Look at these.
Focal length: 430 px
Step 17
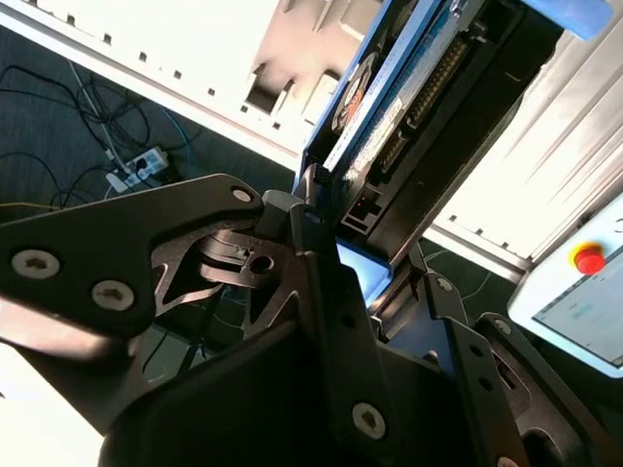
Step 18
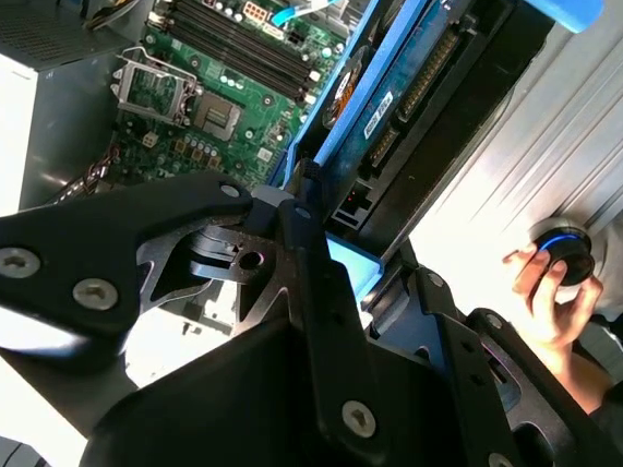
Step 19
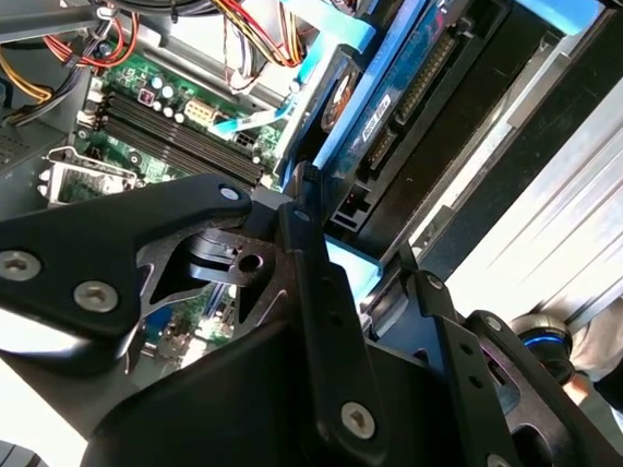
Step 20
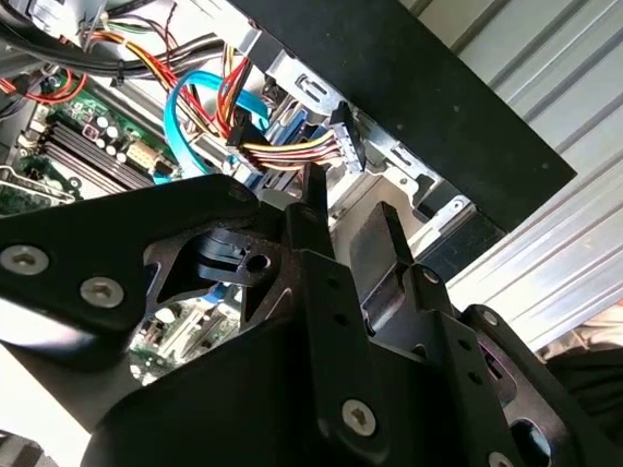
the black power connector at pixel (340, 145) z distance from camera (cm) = 16.2
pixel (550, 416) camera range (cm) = 9.2
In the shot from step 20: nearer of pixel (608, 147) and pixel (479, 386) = pixel (479, 386)
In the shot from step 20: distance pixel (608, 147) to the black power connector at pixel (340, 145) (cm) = 28.8
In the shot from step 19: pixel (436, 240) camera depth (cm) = 20.5
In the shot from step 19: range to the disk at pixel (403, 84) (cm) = 12.0
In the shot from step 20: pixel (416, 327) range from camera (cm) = 10.4
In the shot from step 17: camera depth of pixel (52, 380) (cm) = 6.2
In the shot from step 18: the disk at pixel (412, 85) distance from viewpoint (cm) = 12.1
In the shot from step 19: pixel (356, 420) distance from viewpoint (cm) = 6.5
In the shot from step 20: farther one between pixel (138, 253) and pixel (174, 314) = pixel (174, 314)
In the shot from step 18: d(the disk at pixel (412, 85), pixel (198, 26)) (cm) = 32.7
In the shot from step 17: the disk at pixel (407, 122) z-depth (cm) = 11.5
